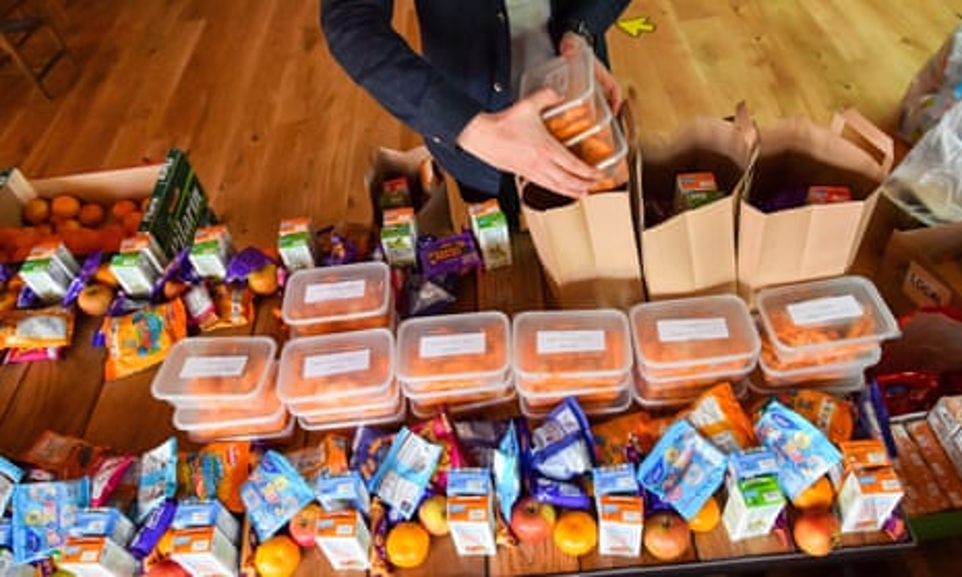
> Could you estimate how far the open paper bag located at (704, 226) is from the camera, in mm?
roughly 1359 mm
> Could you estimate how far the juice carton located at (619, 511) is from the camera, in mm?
roughly 1257 mm
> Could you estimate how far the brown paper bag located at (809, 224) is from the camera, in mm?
roughly 1342 mm
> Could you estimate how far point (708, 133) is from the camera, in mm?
roughly 1477 mm
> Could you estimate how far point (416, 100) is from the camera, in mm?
roughly 1344 mm
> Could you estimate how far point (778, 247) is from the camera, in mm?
roughly 1377 mm
